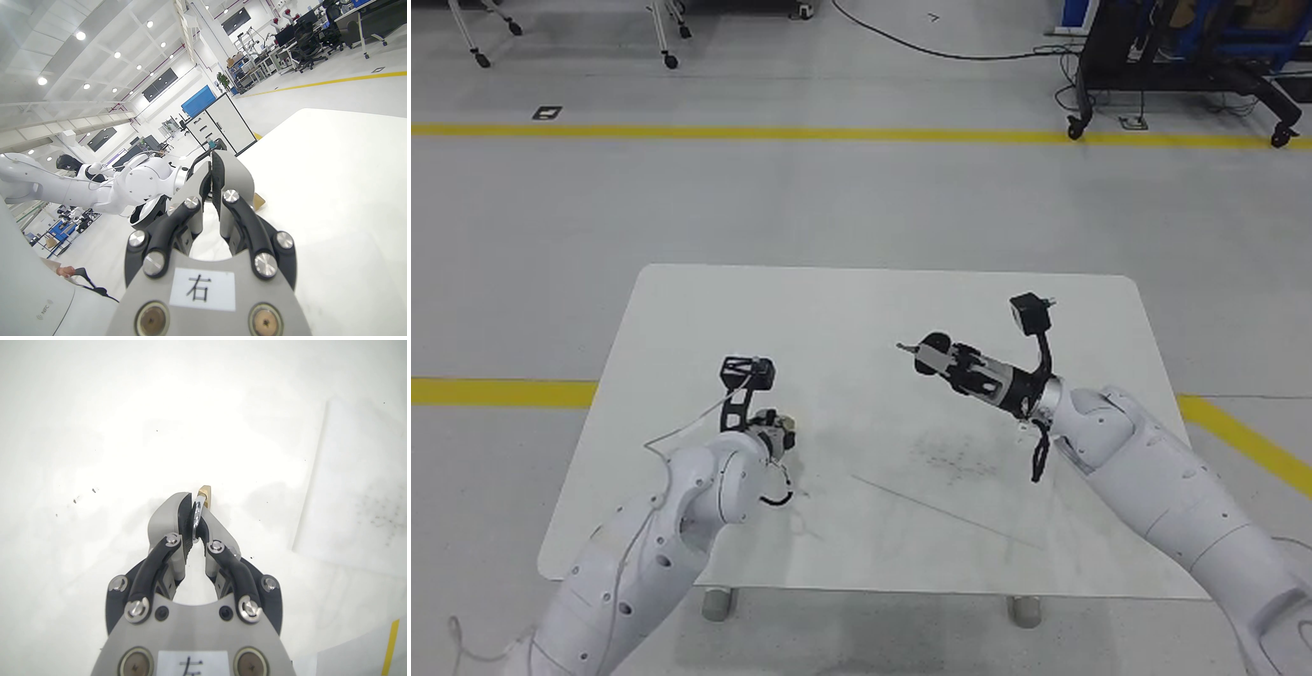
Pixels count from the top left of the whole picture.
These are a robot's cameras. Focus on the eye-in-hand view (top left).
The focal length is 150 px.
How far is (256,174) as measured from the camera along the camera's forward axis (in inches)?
19.28

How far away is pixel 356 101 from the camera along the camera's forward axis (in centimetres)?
153.6

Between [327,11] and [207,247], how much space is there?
4820mm

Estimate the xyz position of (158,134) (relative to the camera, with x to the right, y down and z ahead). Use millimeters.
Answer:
(-1865, -975, 6018)

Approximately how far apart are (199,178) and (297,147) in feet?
1.475

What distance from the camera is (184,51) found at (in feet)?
19.565

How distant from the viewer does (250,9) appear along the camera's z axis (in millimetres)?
5497

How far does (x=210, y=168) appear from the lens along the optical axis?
0.115 metres

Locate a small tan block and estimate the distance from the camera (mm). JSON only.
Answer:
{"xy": [259, 199], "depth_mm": 374}

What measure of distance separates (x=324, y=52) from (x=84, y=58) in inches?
234.21

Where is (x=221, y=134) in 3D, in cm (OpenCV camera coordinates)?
(21.8, -35.8, 214.9)

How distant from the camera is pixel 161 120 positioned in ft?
19.887

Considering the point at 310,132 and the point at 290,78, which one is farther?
the point at 290,78

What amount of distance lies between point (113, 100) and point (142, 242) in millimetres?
7191

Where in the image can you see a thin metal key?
(210, 158)

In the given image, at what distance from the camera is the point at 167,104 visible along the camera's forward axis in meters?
6.023

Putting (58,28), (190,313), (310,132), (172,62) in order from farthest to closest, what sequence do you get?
(172,62) → (58,28) → (310,132) → (190,313)

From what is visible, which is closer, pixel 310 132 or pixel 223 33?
pixel 310 132

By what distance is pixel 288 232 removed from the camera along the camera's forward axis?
0.279 m
